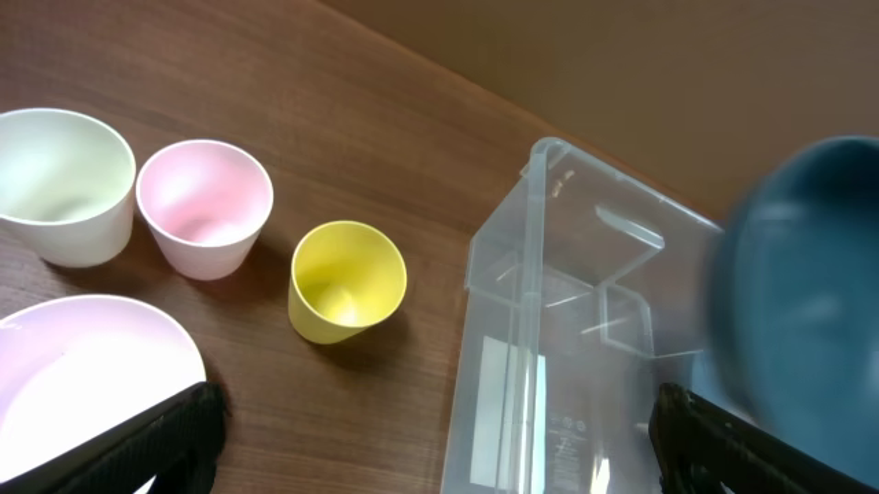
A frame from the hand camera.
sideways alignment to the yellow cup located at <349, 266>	7.1 cm left
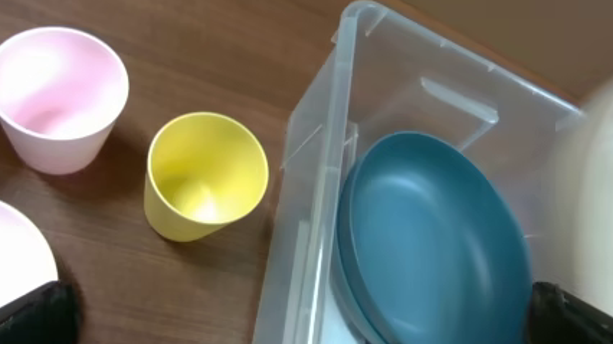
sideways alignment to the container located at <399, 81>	8.1 cm right
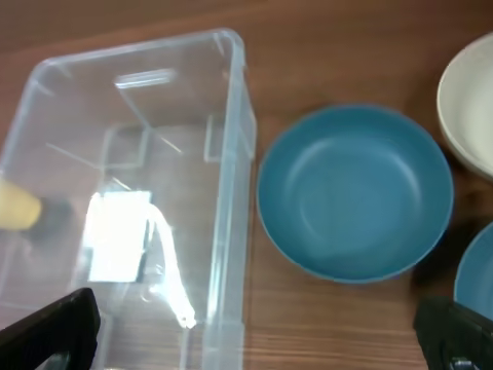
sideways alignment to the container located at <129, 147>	20.1 cm left
